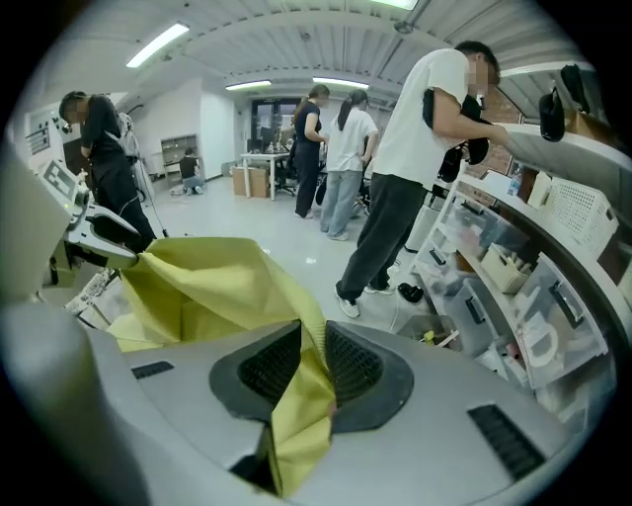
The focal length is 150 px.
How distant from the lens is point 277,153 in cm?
241.5

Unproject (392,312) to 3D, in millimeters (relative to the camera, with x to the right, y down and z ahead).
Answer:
(599, 491, 1031)

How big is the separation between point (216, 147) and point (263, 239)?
3789 mm

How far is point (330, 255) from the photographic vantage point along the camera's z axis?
148.7cm

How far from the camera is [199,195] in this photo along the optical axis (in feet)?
8.132

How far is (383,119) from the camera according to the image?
10.281 feet

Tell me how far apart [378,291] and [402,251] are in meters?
0.822

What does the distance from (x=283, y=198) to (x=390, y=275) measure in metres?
2.161

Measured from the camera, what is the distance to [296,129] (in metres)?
1.363

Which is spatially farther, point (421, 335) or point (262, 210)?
point (262, 210)

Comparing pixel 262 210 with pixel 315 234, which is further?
pixel 262 210

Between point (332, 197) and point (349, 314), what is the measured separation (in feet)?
3.787

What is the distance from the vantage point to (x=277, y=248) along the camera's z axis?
147.4cm

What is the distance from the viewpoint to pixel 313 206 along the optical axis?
7.847 ft

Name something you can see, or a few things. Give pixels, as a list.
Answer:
- tablecloth (207, 288)

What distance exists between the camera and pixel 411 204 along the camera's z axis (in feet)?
1.784

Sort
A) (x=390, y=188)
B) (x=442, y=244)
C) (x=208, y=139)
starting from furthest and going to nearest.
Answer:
(x=208, y=139)
(x=442, y=244)
(x=390, y=188)

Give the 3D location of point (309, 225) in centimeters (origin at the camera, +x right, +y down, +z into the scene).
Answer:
(-7.2, -30.5, 190.2)
